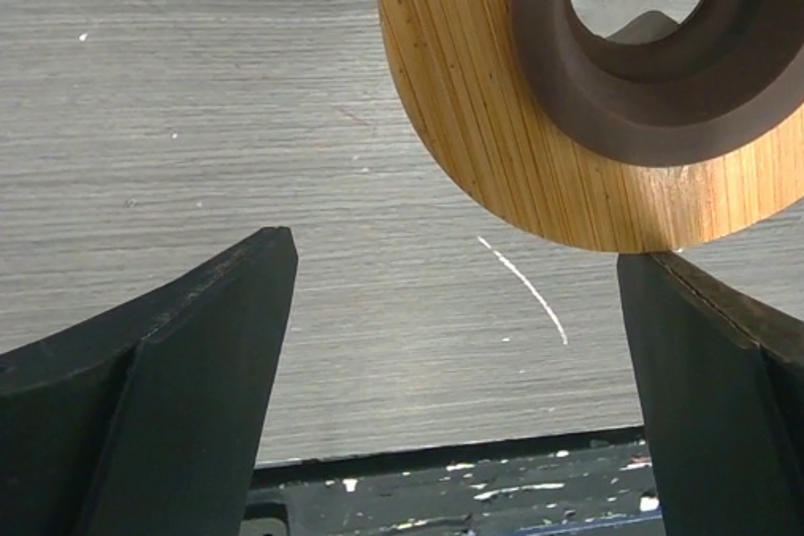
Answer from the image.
Question: Horizontally speaking, is the brown coffee filter near (x=633, y=143) right of the tool tip? Return a boolean.
Answer: true

Question: Depth estimate for the brown coffee filter near (x=633, y=143), please. Give it in centimetres.
Answer: Approximately 11.6 cm.

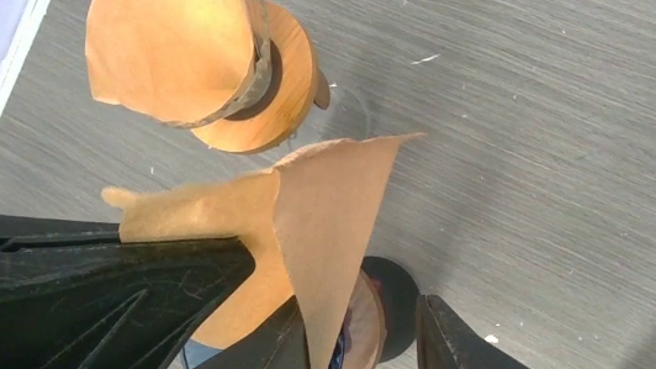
Question: Horizontally speaking, is the tan paper coffee filter near (x=299, y=206) right of the tool tip? Return a boolean.
Answer: false

Question: Depth estimate for the brown paper coffee filter near (x=175, y=15), please. Give it in centimetres.
Answer: Approximately 31.4 cm.

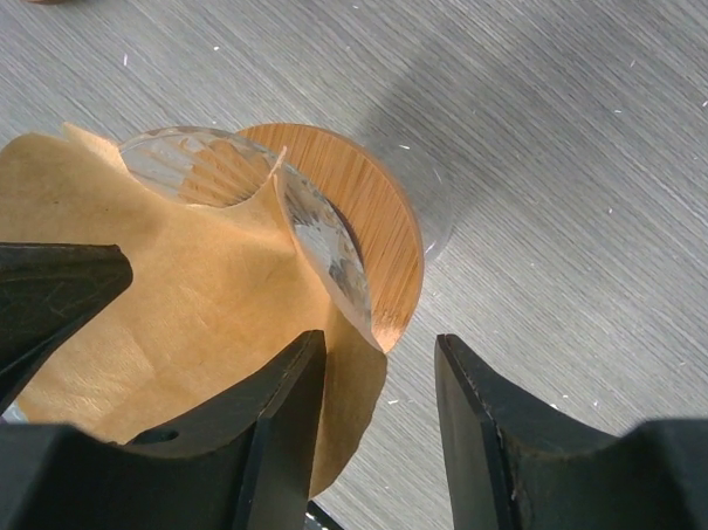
Question: Horizontally speaking, is the brown paper coffee filter near (x=229, y=293) right of the tool tip? Return a boolean.
Answer: false

Question: Depth estimate for the brown paper coffee filter near (x=229, y=293), please. Give it in centimetres.
Answer: Approximately 15.0 cm.

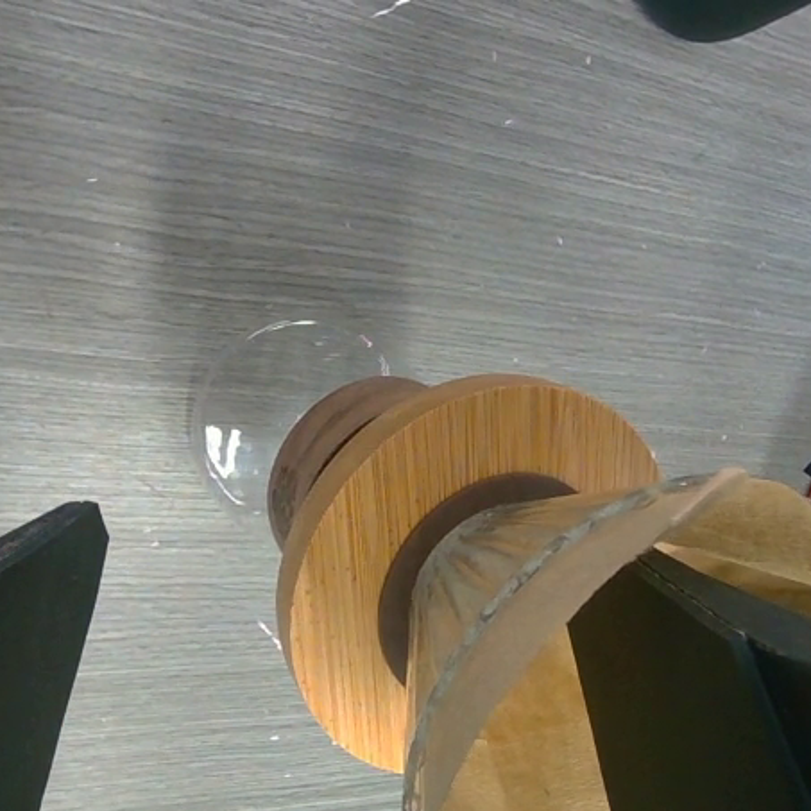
Question: Horizontally speaking, is the brown paper coffee filter near (x=502, y=765) right of the tool tip? Return a boolean.
Answer: true

Question: Depth estimate for the brown paper coffee filter near (x=502, y=765), please. Give it in centimetres.
Answer: Approximately 15.1 cm.

